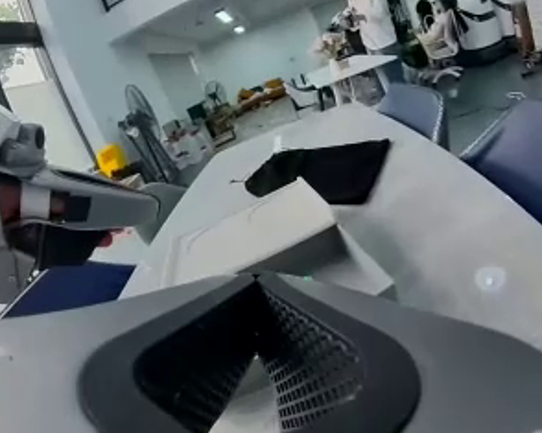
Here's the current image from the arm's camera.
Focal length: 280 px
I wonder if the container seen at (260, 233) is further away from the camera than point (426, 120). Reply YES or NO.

NO.

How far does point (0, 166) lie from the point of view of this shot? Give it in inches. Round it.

5 inches from the camera.

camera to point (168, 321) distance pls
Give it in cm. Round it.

It's 8 centimetres away.

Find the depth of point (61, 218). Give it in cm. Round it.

The camera is 16 centimetres from point (61, 218).

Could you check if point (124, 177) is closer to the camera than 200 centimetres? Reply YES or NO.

NO.

